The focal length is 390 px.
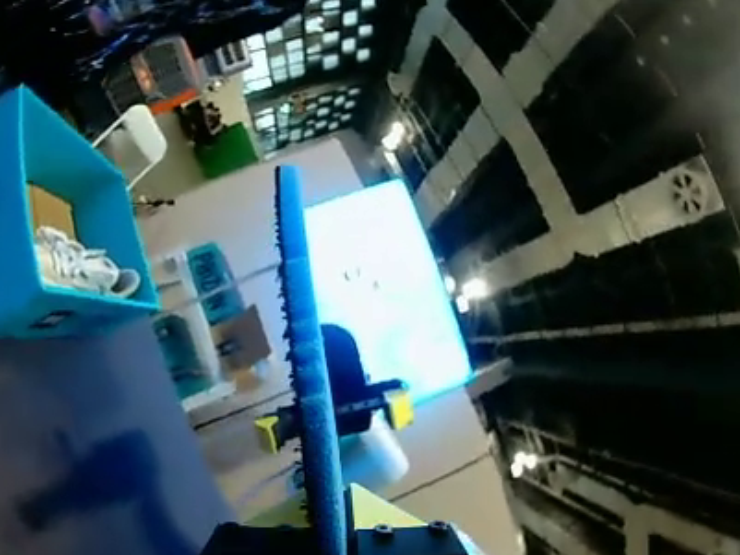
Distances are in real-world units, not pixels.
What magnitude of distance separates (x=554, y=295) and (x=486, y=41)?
148.99 inches

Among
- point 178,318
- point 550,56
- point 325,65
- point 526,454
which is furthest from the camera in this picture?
point 325,65

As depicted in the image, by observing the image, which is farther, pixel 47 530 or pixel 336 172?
pixel 336 172

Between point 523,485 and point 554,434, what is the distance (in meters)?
1.642

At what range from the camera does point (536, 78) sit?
424.4 centimetres

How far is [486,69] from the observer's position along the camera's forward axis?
4.902 metres

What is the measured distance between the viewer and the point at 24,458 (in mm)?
279

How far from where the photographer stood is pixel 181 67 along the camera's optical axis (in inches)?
93.81

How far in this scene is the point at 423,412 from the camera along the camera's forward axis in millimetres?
2095

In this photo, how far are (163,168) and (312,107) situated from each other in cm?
395.7

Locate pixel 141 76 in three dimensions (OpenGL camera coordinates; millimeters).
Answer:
(-1627, 1586, -2272)

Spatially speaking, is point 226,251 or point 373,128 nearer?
point 226,251

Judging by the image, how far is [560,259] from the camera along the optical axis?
4.949 metres

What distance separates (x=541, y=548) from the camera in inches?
233.01

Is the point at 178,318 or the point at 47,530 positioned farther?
the point at 178,318

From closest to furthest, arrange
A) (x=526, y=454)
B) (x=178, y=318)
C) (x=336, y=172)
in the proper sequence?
(x=178, y=318) → (x=336, y=172) → (x=526, y=454)

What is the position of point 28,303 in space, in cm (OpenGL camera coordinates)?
(-34.6, -1.0, -28.6)

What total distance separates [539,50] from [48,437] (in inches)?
214.13

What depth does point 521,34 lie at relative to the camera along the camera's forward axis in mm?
4095

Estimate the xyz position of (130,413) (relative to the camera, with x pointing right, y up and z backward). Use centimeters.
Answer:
(-44.9, -24.3, -59.7)

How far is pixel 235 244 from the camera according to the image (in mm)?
2494

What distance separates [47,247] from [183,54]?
8.789 ft

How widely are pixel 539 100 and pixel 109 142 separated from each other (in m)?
4.704
